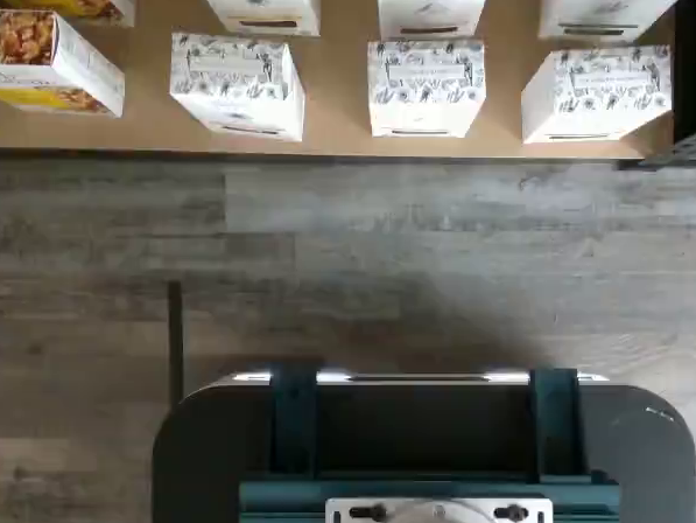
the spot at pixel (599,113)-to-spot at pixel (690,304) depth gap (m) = 0.217
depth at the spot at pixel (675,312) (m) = 0.957
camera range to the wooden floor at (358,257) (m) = 0.985
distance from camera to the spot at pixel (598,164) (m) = 0.972
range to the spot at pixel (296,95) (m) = 0.839
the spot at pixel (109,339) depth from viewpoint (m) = 1.001
